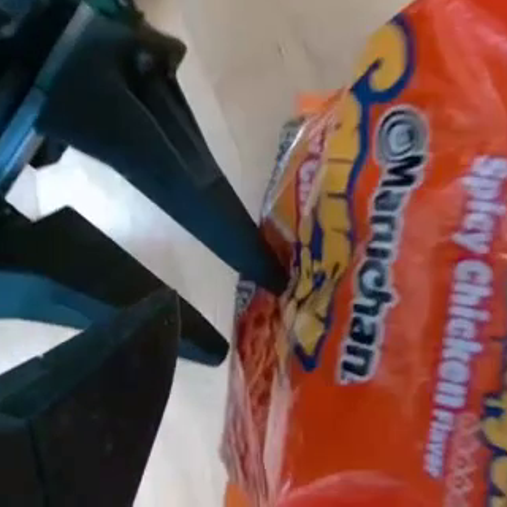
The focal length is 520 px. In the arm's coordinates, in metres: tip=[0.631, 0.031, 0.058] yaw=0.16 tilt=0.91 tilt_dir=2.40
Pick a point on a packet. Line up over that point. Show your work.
Packet: at (431, 254)
Where the gripper would land: (444, 329)
Offset right in the picture ~ 0.026 m (as if seen from straight overhead; perspective puts the point's pixel left of the landing spot)
Offset up in the picture ~ 0.005 m
Picture right, in the arm's axes = (cos(yaw), sin(yaw)) = (cos(0.16), sin(0.16)) = (0.987, 0.159)
Picture up, in the arm's axes = (-sin(yaw), cos(yaw)) = (-0.159, 0.987)
Move = offset right * picture right + offset up * picture up = 0.026 * (0.987, 0.159) + 0.005 * (-0.159, 0.987) = (0.025, 0.009) m
Target = tip + move = (0.631, 0.031) + (0.025, 0.009) = (0.656, 0.040) m
Distance to move = sqrt(0.025**2 + 0.009**2) = 0.027 m
Lined up before the move (within 0.02 m)? 0.027 >= 0.02, so no
